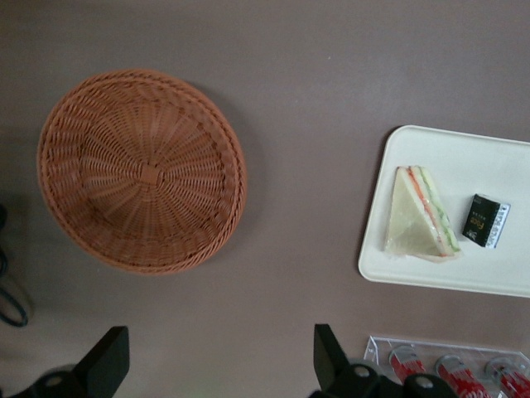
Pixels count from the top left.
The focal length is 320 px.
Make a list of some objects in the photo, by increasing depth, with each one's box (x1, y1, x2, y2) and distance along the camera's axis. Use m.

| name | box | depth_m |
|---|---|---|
| brown wicker basket | [37, 70, 247, 274] | 0.489 |
| small black box | [462, 194, 511, 248] | 0.492 |
| white rectangular tray | [359, 125, 530, 297] | 0.510 |
| sandwich | [384, 166, 460, 262] | 0.532 |
| red soda can | [389, 345, 426, 383] | 0.605 |
| clear plastic container | [364, 337, 530, 398] | 0.609 |
| red soda can | [435, 355, 491, 398] | 0.612 |

